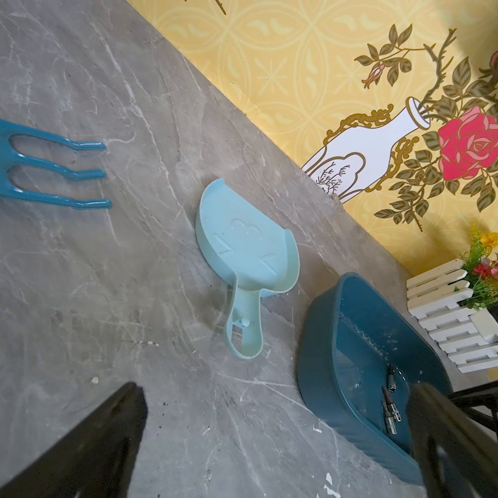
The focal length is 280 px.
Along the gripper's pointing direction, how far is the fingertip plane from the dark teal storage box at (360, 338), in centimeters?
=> 24.5 cm.
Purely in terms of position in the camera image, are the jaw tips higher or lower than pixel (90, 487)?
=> The jaw tips are higher in the camera image.
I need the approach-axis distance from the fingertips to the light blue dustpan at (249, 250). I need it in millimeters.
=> Roughly 240 mm ahead of the tips.
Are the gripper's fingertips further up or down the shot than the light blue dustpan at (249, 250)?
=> The gripper's fingertips are further down in the shot.
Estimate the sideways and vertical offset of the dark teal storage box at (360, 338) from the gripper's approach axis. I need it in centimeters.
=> The in-plane displacement from the gripper axis to the dark teal storage box at (360, 338) amounts to 13.0 cm to the right and 21.7 cm down.
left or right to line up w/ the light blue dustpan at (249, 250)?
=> Looks like left.
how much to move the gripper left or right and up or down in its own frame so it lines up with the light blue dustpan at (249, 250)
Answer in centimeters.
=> To center the light blue dustpan at (249, 250) on the tool axis, the gripper moves 2.8 cm to the left and 7.5 cm down.
